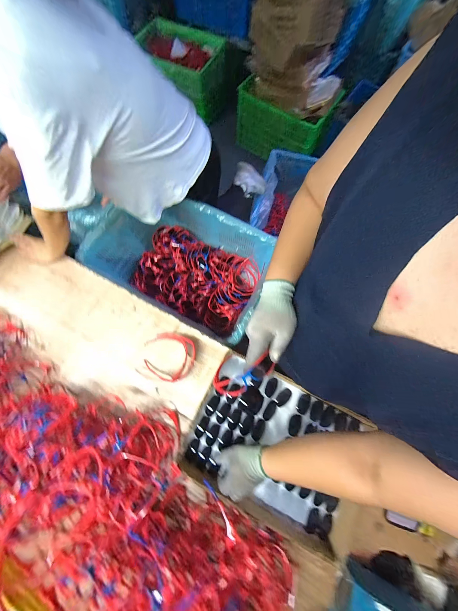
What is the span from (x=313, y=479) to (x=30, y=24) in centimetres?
82.1

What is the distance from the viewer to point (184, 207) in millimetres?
837

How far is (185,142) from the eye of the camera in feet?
1.92

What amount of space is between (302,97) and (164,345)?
1.93 meters

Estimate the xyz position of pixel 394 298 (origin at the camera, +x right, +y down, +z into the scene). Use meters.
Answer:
(0.169, -0.007, 0.212)

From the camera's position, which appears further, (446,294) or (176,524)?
(176,524)

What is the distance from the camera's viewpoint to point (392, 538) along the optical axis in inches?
20.61

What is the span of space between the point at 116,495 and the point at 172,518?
0.597ft

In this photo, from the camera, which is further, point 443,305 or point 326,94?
point 326,94

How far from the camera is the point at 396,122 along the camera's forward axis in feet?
0.66

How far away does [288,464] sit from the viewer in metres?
0.40

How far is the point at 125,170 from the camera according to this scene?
1.780ft

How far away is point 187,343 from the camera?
2.057 ft

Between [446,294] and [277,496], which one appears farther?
[277,496]

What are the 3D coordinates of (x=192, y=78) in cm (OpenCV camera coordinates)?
(-29.3, -184.0, 167.4)

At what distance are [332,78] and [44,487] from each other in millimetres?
2463

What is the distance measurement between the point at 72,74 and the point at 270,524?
0.97m

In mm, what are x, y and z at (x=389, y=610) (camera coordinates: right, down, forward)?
(310, 592, 401)

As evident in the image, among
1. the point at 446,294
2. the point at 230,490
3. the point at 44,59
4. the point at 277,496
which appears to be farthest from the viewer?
the point at 277,496

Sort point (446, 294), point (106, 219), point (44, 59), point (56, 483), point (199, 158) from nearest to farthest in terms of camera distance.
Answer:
point (446, 294), point (44, 59), point (56, 483), point (199, 158), point (106, 219)

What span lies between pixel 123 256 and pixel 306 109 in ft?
5.42

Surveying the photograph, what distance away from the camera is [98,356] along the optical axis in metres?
0.63

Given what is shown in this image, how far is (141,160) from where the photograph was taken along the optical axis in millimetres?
537
